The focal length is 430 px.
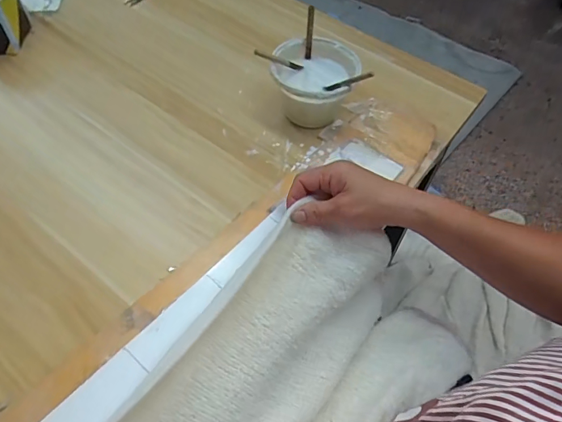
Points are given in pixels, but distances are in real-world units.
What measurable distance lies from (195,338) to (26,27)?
21.57 inches

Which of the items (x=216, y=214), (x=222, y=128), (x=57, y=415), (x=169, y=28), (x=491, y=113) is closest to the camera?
(x=57, y=415)

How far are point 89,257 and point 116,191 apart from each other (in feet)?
0.280

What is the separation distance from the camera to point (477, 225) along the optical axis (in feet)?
1.363

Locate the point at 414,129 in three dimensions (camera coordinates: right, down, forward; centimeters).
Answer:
(18.0, -11.1, 57.9)

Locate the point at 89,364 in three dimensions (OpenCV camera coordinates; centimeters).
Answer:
(-16.8, 13.5, 38.8)

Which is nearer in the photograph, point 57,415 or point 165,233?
point 57,415

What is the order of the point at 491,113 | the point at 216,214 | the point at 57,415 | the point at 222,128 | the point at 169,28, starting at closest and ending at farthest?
the point at 57,415 → the point at 216,214 → the point at 222,128 → the point at 169,28 → the point at 491,113

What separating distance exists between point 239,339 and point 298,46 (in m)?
0.365

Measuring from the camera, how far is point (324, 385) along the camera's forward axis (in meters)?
0.415

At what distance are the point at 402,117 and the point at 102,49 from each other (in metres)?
0.441

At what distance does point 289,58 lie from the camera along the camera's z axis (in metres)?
0.546

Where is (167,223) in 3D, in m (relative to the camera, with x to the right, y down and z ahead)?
(-0.124, 0.013, 0.481)

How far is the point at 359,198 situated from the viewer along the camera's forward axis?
0.417m

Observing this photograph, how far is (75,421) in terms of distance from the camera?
0.360 meters

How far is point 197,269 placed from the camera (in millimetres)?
450

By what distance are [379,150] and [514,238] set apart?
0.202 meters

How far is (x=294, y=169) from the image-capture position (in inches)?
21.10

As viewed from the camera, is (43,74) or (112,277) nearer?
(112,277)

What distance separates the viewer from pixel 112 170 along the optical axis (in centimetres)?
51.8

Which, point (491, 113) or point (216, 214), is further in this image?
point (491, 113)

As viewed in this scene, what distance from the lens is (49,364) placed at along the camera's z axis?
38.9 centimetres

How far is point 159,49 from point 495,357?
81.8cm
